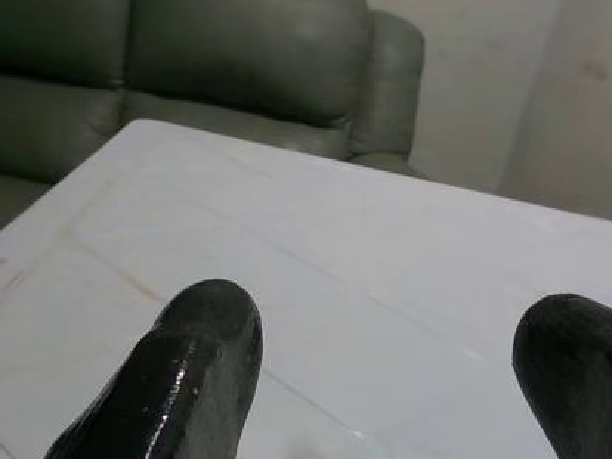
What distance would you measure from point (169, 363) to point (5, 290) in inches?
11.07

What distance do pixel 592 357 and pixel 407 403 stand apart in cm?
23.4

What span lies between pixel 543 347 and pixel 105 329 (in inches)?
10.05

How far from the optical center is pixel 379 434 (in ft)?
0.89

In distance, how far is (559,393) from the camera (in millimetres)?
86

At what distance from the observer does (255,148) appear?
794mm

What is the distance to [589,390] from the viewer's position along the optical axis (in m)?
0.08

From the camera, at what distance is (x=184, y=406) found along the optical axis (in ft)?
0.21

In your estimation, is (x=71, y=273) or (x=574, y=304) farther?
(x=71, y=273)

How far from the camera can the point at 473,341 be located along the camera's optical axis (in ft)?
1.24

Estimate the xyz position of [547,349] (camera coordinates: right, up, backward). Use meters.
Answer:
(0.037, -0.018, -0.089)

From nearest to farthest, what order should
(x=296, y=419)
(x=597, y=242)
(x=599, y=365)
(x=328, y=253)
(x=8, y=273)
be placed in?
(x=599, y=365)
(x=296, y=419)
(x=8, y=273)
(x=328, y=253)
(x=597, y=242)

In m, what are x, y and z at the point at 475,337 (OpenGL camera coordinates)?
(0.111, -0.071, -0.386)

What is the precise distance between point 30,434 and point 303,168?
582mm

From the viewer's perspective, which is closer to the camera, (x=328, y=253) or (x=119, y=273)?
(x=119, y=273)

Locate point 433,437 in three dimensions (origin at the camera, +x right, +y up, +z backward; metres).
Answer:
(0.061, -0.099, -0.277)

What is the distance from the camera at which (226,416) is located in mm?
81

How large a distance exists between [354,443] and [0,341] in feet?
0.54

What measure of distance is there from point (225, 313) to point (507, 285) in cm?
43.7

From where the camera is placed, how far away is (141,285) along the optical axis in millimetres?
354

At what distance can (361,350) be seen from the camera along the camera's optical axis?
0.34 metres

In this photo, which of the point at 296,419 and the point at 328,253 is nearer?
the point at 296,419

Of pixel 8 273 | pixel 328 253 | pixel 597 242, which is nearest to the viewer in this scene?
pixel 8 273
